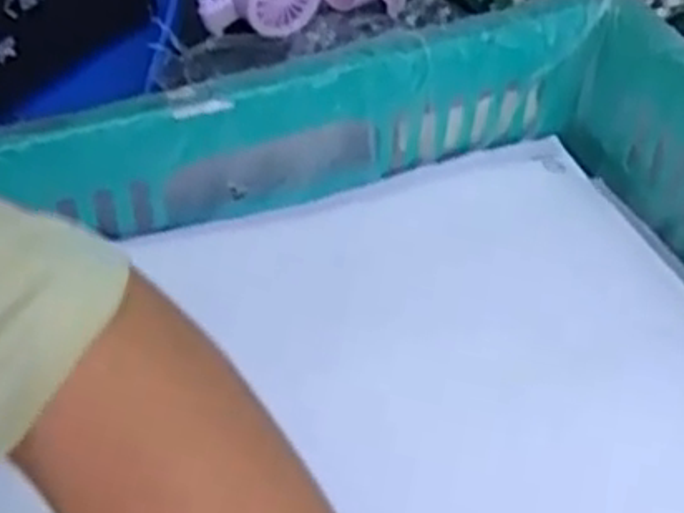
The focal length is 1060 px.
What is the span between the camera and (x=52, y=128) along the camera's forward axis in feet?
1.75

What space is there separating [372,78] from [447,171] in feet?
0.31

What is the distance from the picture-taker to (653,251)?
618 mm

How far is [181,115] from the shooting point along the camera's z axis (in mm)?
544

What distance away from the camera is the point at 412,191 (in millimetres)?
641

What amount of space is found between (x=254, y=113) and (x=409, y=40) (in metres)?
0.10

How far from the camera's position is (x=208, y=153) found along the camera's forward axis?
0.57 metres

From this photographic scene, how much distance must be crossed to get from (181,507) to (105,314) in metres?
0.06

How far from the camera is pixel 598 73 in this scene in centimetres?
63.4

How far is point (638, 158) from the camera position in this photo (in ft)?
2.10

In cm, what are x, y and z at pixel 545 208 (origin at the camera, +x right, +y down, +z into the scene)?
(12.3, -2.9, 64.0)

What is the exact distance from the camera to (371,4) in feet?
2.30

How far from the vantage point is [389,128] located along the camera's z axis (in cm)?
61.5

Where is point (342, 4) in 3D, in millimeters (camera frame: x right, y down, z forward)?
(1, -167, 709)

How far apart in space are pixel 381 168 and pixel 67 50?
0.19 metres

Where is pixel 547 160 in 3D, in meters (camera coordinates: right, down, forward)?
(0.129, -0.060, 0.663)
